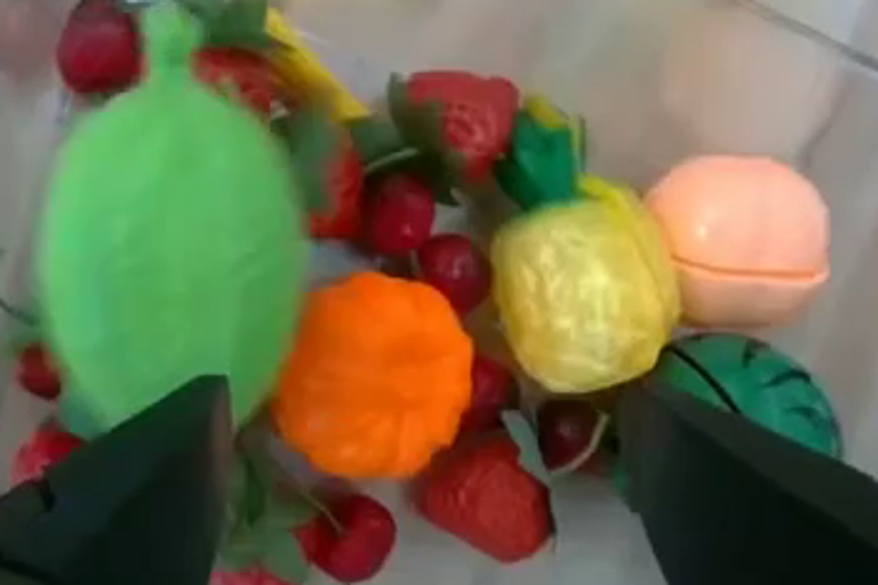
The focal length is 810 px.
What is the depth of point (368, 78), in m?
0.23
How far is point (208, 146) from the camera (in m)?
0.14
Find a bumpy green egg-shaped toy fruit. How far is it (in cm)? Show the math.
Position in the image: (176, 248)
Opposite edges: (41, 221), (298, 208)
Apparent size = sqrt((298 - 41)**2 + (221 - 208)**2) = 257 px
Real size ~ 4.6 cm
Distance = focal length * real size / apparent size = 810 * 4.6 / 257 = 14.5 cm
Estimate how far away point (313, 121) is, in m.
0.19
